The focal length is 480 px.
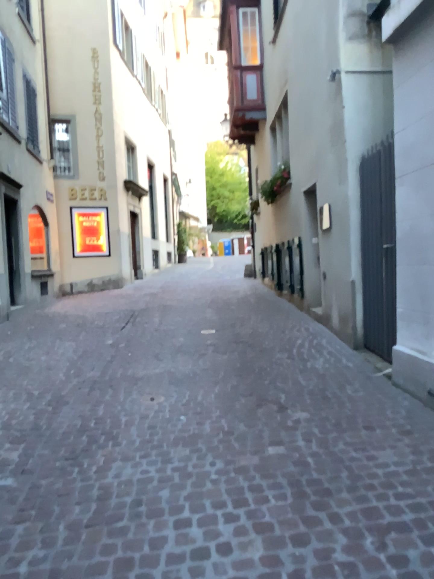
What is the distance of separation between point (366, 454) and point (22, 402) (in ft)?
9.02

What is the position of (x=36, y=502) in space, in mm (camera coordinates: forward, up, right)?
(2535, -1158, -952)

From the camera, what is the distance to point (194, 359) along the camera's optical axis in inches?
197

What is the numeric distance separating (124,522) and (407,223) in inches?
114

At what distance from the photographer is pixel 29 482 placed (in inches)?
109

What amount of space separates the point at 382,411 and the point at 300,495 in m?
1.27

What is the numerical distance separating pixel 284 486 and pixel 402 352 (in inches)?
71.6

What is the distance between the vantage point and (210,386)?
4.18 meters

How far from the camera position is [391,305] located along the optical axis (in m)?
4.23

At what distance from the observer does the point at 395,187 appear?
3895 mm

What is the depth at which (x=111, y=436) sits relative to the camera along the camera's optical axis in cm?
335

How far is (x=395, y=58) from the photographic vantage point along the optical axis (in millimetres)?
3785

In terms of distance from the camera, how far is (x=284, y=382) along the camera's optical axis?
4.23 m

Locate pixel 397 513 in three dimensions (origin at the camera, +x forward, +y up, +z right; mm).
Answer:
(2195, -1055, 833)

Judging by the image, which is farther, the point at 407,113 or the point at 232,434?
the point at 407,113

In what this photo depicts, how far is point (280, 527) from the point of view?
2.16 m

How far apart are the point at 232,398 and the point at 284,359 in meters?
1.23

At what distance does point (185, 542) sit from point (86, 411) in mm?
1920

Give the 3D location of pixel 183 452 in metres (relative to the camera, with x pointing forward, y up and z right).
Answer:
(3.00, -1.06, -0.21)
